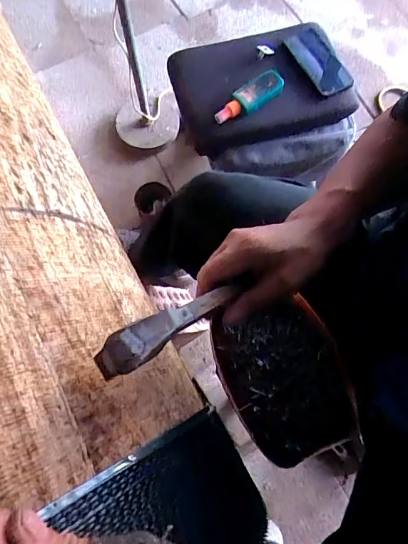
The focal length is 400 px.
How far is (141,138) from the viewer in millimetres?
1087

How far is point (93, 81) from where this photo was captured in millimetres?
1151

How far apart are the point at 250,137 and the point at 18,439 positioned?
0.687m

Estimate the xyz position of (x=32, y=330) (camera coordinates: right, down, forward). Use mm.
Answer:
(-131, 45, 305)

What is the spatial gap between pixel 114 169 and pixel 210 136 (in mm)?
394

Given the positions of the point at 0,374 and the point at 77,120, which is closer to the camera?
the point at 0,374

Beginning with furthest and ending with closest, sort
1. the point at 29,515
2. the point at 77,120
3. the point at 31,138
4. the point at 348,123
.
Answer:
the point at 77,120 → the point at 348,123 → the point at 31,138 → the point at 29,515

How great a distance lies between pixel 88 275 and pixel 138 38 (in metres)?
1.063

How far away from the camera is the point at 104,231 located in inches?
18.73

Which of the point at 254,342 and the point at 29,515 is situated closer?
the point at 29,515

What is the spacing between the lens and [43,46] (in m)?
1.202

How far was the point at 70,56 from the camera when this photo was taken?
45.56 inches

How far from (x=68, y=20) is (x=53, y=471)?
1.274 metres

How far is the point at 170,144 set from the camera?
3.547 ft

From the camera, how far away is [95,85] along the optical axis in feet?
3.766

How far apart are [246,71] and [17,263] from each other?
2.251 feet

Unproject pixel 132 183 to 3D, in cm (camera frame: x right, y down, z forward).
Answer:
(-20.1, -24.6, 111.6)

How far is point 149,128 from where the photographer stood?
3.584 ft

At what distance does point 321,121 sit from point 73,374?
72.1 cm

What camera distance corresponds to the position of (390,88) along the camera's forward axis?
1155 mm

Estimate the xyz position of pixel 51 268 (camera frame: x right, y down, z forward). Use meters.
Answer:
(-0.135, -0.003, 0.352)

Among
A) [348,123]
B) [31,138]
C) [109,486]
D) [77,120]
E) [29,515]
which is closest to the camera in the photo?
[29,515]
